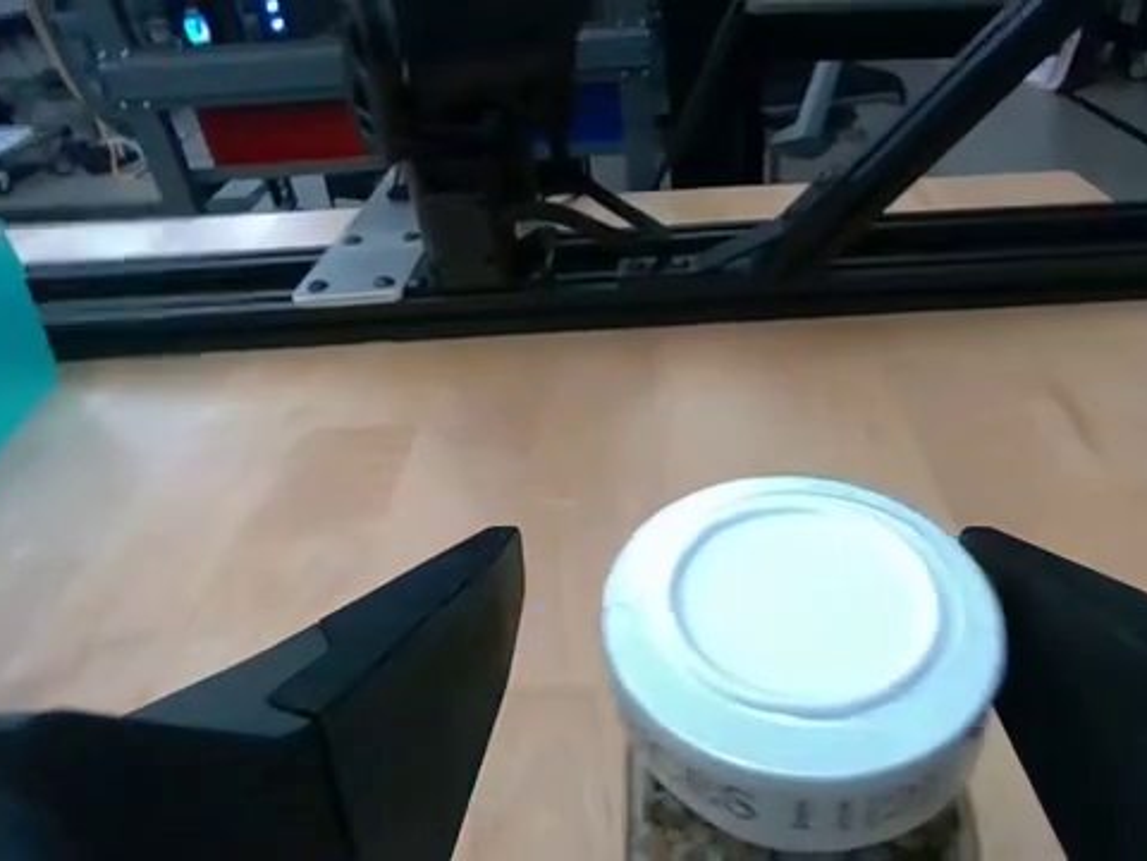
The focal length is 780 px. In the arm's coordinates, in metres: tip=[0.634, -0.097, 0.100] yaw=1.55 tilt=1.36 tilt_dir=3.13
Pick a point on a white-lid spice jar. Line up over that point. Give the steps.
White-lid spice jar: at (806, 625)
Spot straight below the gripper: below the image
Offset right in the image ~ 0.006 m
Offset up in the image ~ -0.025 m, after correcting for the viewing angle (in raw pixels, the point is above the landing spot)
Image right, in the arm's axes = (cos(yaw), sin(yaw)) = (cos(1.55), sin(1.55)) = (0.021, 1.000)
Image up, in the arm's axes = (-sin(yaw), cos(yaw)) = (-1.000, 0.021)
Move = offset right * image right + offset up * image up = 0.006 * (0.021, 1.000) + (-0.025) * (-1.000, 0.021) = (0.025, 0.005) m
Target = tip + move = (0.634, -0.097) + (0.025, 0.005) = (0.659, -0.092) m
Distance to move = sqrt(0.025**2 + 0.005**2) = 0.025 m
Lined up before the move (within 0.02 m)? 0.025 >= 0.02, so no
